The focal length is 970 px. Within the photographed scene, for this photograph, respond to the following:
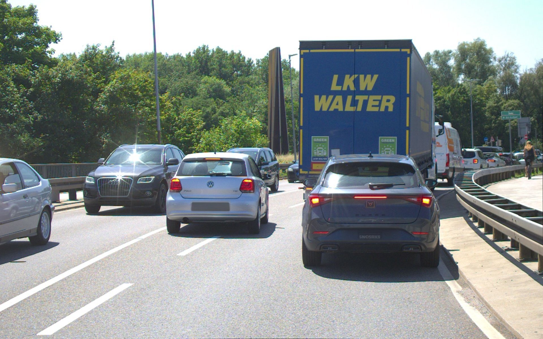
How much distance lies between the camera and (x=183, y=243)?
1531 centimetres

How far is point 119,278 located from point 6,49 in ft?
124

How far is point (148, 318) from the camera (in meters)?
8.67

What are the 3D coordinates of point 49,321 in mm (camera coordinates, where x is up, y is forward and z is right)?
(-1355, 8484, -1923)

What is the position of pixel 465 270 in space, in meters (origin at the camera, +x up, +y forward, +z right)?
(-1.28, 11.86, 2.40)

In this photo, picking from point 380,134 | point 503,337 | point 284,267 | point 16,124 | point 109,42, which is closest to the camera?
point 503,337

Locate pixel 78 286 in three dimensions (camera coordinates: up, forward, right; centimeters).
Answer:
(-131, 1062, -210)

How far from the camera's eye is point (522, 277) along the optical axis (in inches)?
418

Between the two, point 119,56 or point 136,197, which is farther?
point 119,56

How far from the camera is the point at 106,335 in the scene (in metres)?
7.87

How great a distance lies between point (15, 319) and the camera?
28.2ft

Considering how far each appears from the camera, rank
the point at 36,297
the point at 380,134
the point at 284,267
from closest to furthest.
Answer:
the point at 36,297
the point at 284,267
the point at 380,134

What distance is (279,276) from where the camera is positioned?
1137 centimetres

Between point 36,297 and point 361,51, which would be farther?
point 361,51

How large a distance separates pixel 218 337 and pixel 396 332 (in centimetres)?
153

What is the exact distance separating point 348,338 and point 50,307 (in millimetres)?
3024

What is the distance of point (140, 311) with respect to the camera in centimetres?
902

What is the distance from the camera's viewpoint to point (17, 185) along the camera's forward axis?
14.2 m

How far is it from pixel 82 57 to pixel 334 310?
39190 mm

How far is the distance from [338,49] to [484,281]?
12.1 m

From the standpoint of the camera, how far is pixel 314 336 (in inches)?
308

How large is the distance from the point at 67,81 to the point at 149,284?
3293cm

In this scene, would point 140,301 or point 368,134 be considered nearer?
point 140,301
